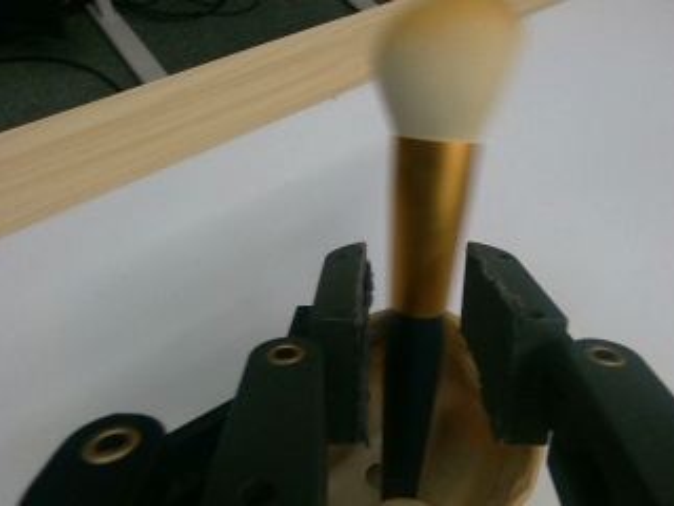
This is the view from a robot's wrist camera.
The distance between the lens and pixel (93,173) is 28.4 centimeters.
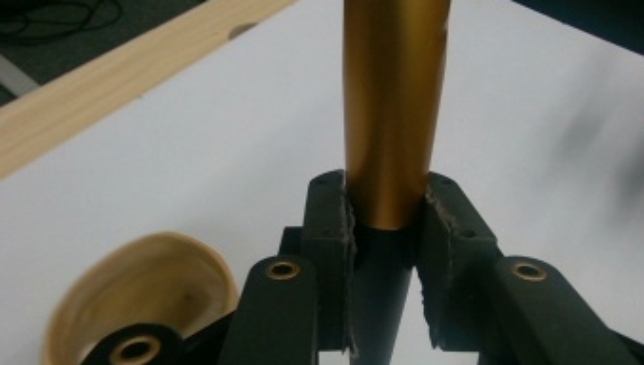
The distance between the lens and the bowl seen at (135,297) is 22.3 centimeters.
